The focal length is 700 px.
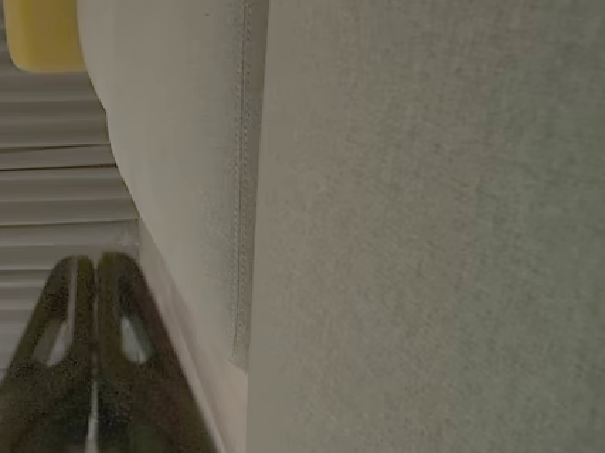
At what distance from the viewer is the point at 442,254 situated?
8.39 inches

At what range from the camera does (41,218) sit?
3687 millimetres

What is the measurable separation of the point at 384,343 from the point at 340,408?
0.048 metres

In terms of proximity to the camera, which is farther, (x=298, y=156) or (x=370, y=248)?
(x=298, y=156)

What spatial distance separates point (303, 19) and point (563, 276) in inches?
7.16

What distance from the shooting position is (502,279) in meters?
0.191

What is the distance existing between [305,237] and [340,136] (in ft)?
0.184

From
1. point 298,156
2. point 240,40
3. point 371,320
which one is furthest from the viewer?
point 240,40

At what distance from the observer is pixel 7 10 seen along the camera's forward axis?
2.607 meters

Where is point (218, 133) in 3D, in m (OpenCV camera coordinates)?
(-0.071, -0.081, 0.614)

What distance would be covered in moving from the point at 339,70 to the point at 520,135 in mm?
105

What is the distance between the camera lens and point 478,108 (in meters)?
0.197

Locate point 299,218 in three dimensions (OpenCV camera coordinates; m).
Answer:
(-0.002, -0.003, 0.321)

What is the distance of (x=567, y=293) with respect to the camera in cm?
17.2

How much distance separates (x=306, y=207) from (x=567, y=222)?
148 mm

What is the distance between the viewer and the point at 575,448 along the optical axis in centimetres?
17.2

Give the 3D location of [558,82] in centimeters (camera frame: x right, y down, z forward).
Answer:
(5.3, -3.1, 17.2)

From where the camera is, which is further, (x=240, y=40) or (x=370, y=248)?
(x=240, y=40)

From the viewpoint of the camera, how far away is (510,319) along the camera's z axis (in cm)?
18.9

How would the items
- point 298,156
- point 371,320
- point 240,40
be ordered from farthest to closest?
point 240,40 > point 298,156 > point 371,320

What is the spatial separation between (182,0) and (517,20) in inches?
20.38

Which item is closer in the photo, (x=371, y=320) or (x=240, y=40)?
(x=371, y=320)

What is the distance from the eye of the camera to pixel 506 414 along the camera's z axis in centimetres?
19.2
